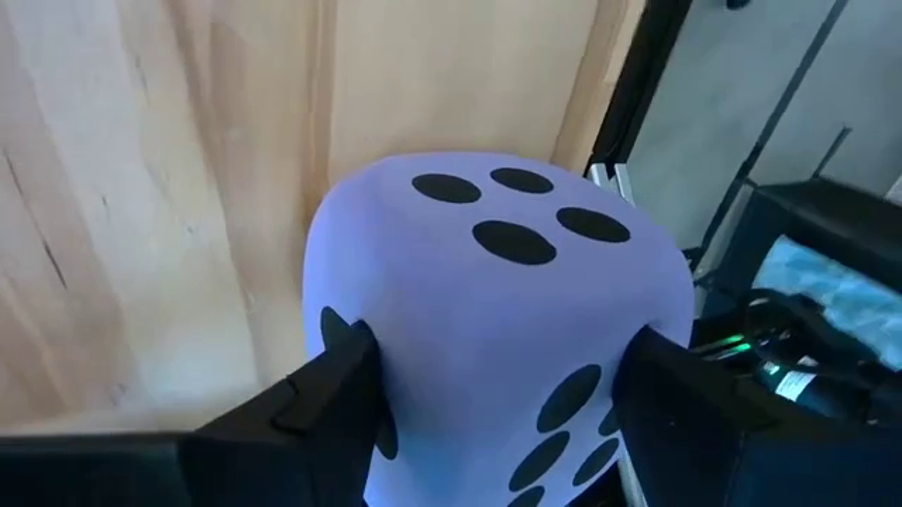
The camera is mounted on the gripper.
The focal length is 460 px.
> Could you tell me the side and height adjustment to line the gripper up with the purple die near (496, 331) in inches? Return JSON. Positive means right and down.
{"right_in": -0.1, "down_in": -0.7}
